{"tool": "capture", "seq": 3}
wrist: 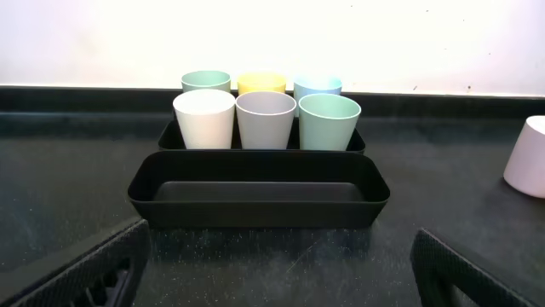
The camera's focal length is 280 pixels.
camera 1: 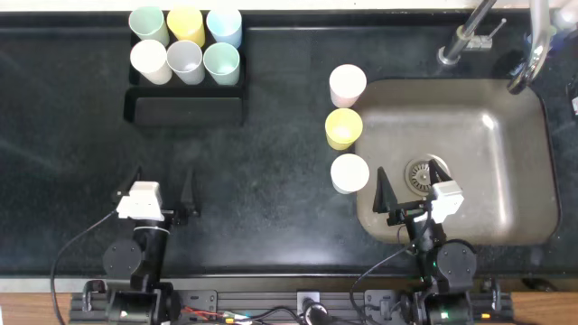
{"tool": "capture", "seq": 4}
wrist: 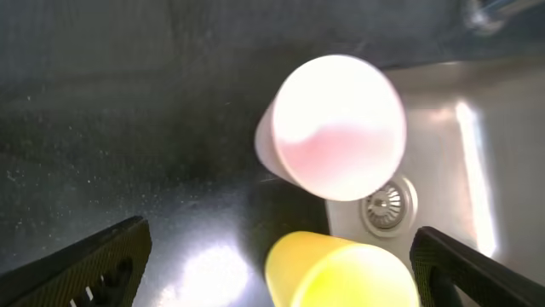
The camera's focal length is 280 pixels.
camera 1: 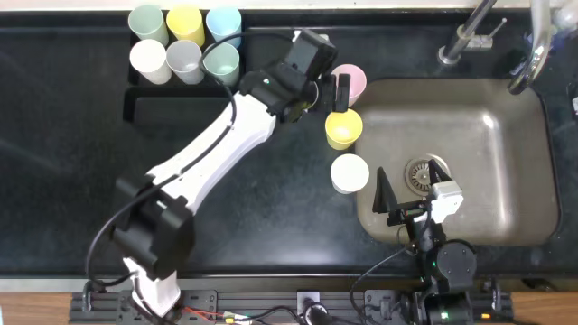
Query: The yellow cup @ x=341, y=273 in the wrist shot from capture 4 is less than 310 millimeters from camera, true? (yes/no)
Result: Yes.
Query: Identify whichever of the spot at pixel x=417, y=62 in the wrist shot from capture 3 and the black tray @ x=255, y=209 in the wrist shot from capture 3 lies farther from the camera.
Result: The spot at pixel x=417, y=62 in the wrist shot from capture 3.
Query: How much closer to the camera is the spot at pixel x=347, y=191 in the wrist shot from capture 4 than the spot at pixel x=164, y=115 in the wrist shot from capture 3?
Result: 378 millimeters.
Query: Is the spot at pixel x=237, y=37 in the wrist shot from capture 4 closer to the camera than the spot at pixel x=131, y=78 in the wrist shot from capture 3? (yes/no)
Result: Yes.
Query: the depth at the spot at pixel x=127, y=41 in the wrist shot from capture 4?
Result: Approx. 207 millimeters.
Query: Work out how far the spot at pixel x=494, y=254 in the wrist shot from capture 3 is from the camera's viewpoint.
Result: Approx. 279 millimeters.
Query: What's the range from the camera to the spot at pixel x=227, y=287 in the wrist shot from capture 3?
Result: Approx. 240 millimeters.
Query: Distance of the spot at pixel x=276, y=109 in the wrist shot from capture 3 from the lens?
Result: Approx. 398 millimeters.
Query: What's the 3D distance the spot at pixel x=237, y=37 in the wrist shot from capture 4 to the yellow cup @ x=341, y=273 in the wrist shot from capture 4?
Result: Approx. 199 millimeters.
